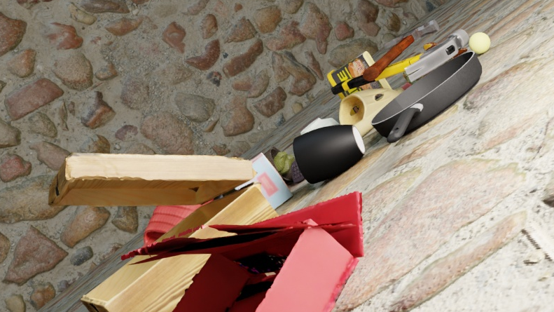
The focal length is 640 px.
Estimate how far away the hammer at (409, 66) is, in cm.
127.9
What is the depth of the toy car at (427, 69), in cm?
130.3
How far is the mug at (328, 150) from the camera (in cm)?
106.8
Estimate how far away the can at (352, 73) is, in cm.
147.9
